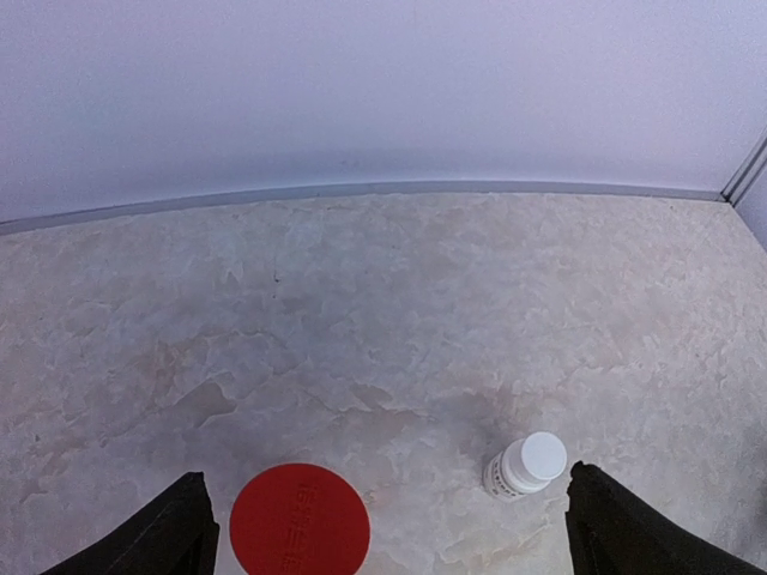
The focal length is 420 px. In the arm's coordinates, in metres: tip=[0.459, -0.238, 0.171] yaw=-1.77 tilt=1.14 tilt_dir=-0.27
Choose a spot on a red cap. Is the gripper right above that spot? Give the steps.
Red cap: at (300, 520)
Where the gripper would land: (367, 523)
Offset right in the picture ≈ -0.025 m
Offset up in the picture ≈ 0.000 m
Picture right, in the arm's axes = (cos(yaw), sin(yaw)) = (cos(-1.77), sin(-1.77)) = (-0.198, -0.980)
Picture up, in the arm's axes = (-sin(yaw), cos(yaw)) = (0.980, -0.198)
Move = offset right × picture right + offset up × picture up = -0.025 × (-0.198, -0.980) + 0.000 × (0.980, -0.198) = (0.005, 0.025) m
Target = tip + move = (0.459, -0.238) + (0.005, 0.025) = (0.464, -0.213) m
Length of the move = √(0.005² + 0.025²) = 0.025 m
Lined up (within 0.02 m)? 0.025 ≥ 0.02, so no
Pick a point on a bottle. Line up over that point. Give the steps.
Bottle: at (533, 460)
Where the gripper would land: (367, 523)
Offset right in the picture ≈ 0.094 m
Offset up in the picture ≈ 0.036 m
Picture right, in the arm's axes = (cos(yaw), sin(yaw)) = (cos(-1.77), sin(-1.77)) = (-0.198, -0.980)
Picture up, in the arm's axes = (-sin(yaw), cos(yaw)) = (0.980, -0.198)
Move = offset right × picture right + offset up × picture up = 0.094 × (-0.198, -0.980) + 0.036 × (0.980, -0.198) = (0.017, -0.099) m
Target = tip + move = (0.459, -0.238) + (0.017, -0.099) = (0.476, -0.337) m
Length of the move = √(0.017² + (-0.099)²) = 0.100 m
Lined up already (within 0.02 m)? 0.100 ≥ 0.02, so no
